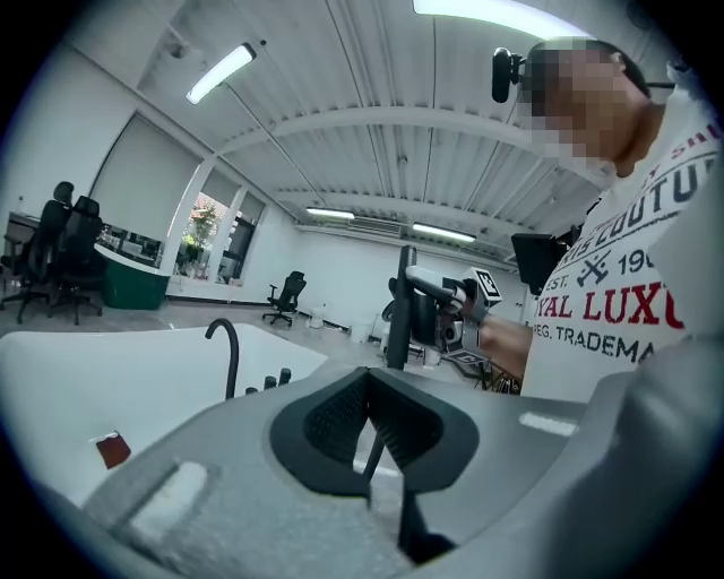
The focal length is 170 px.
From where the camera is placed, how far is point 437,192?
2.354m

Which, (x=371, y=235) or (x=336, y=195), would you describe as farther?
(x=371, y=235)

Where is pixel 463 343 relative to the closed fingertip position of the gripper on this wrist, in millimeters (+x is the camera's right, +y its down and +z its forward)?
(139, 31, 110)

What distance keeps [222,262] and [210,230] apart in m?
0.780

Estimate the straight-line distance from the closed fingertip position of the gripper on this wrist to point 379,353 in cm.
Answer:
345.6

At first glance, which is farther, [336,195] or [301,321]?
[301,321]

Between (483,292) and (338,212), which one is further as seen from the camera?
(338,212)

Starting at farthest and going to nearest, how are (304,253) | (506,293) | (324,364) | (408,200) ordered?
1. (304,253)
2. (506,293)
3. (408,200)
4. (324,364)

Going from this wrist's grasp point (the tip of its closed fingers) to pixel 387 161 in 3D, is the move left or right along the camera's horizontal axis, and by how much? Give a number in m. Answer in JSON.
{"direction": "right", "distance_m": 0.339}

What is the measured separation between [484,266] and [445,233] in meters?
1.801

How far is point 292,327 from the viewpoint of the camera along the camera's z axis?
3366 mm

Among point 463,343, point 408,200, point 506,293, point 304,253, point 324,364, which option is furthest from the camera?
point 304,253

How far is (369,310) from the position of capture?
4.247 metres

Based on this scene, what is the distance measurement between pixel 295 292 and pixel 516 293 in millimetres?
5301

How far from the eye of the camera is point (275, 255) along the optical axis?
4.277 meters

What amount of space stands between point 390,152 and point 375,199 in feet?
3.669

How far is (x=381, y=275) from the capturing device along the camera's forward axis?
4.263 meters

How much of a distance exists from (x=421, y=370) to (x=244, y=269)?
14.399ft

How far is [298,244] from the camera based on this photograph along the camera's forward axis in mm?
4865

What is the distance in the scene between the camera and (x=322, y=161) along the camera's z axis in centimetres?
233.0

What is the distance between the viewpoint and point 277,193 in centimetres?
351.2

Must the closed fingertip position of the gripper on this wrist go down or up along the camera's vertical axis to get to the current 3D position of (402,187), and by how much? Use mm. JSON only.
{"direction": "up", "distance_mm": 1653}

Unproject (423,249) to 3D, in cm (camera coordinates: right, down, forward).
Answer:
(146.3, -86.0, 387.1)

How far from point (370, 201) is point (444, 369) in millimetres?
3576

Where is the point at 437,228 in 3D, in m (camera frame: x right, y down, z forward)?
(1.350, -1.017, 2.833)

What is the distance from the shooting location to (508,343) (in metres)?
0.219

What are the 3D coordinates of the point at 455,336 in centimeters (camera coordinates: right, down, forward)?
(14.0, 7.7, 23.2)
